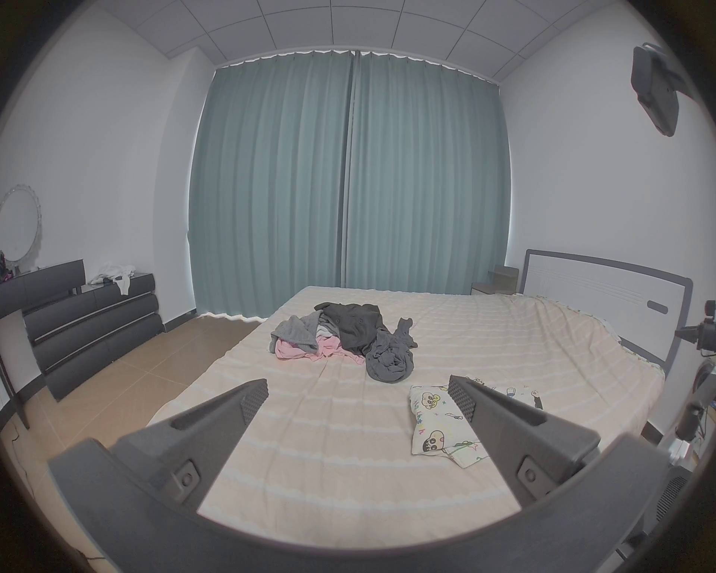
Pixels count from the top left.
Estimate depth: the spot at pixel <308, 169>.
Depth: 1520mm.
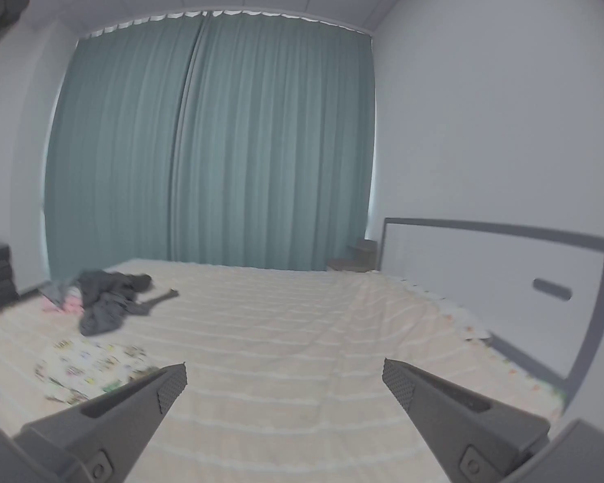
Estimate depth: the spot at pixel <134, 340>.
Depth: 465mm.
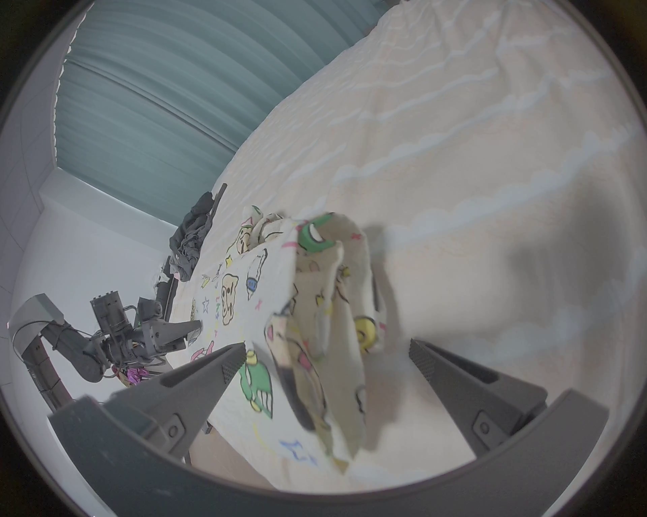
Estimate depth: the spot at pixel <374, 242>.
Depth: 122mm.
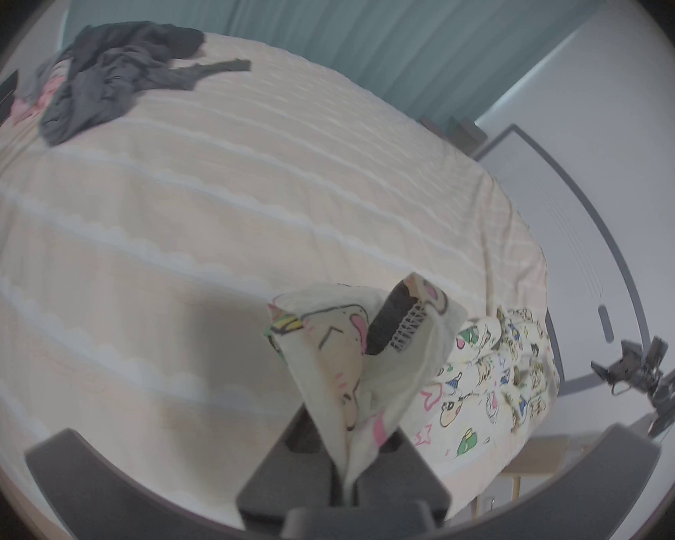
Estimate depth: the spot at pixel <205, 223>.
Depth: 141mm.
